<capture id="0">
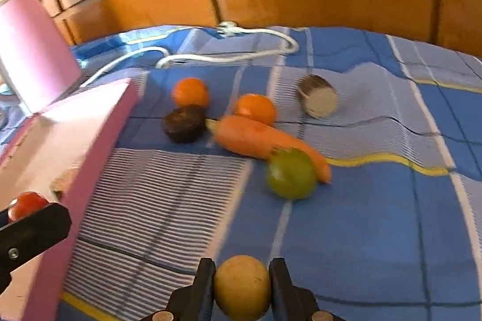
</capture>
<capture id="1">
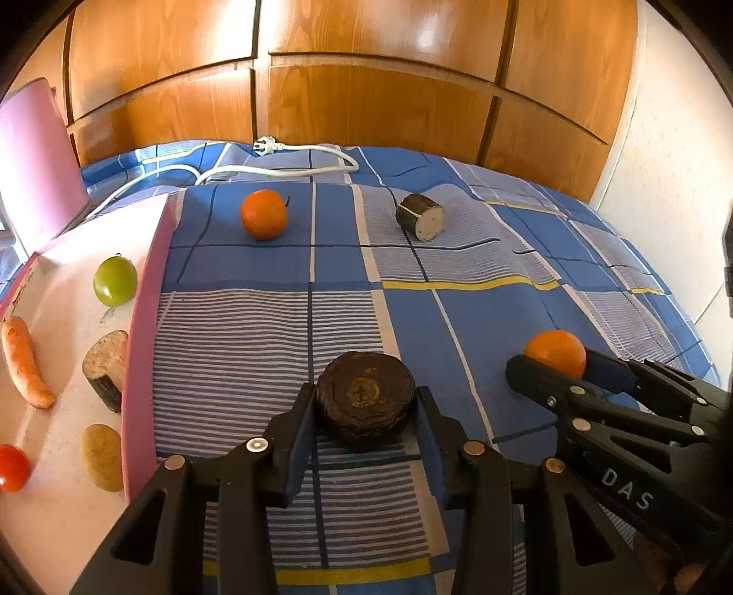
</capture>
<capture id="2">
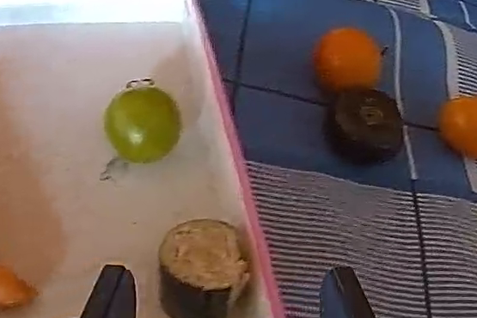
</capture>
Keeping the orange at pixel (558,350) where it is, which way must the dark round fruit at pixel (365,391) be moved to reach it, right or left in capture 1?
Right
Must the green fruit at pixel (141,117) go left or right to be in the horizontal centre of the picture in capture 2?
Right
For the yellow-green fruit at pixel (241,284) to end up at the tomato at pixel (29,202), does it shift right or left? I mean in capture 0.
Left
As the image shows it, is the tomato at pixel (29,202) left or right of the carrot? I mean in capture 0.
Left
